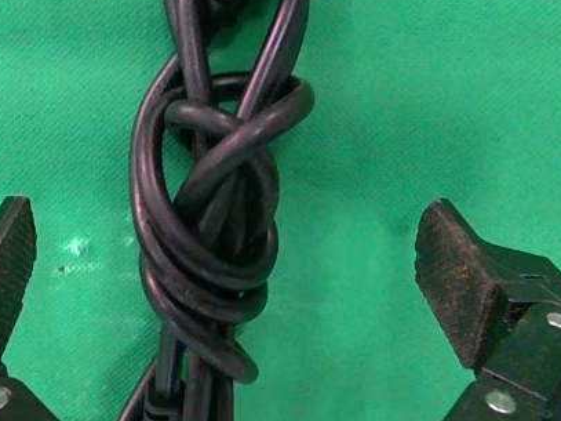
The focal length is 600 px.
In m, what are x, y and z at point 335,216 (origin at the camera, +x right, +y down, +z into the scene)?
(0.016, 0.002, 0.186)

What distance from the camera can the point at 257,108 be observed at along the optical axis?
5.67 inches

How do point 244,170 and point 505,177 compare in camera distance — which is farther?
point 505,177

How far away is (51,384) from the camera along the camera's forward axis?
0.191 meters

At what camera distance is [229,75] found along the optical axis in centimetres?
15.7

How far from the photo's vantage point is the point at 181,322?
149mm

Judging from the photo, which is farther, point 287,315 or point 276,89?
point 287,315

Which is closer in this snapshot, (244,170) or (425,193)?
(244,170)

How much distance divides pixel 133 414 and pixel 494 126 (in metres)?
0.137

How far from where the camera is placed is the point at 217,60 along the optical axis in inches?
6.72

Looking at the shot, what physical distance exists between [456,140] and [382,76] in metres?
0.029

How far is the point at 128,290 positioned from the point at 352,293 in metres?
0.070

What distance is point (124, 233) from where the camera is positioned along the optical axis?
7.12 inches

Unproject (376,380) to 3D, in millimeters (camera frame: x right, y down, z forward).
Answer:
(30, 54, 201)

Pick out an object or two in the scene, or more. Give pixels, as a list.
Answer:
- power cord (218, 221)

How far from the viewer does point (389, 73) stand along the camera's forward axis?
6.96 inches

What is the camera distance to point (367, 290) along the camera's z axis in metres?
0.193

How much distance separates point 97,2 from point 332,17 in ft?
0.220
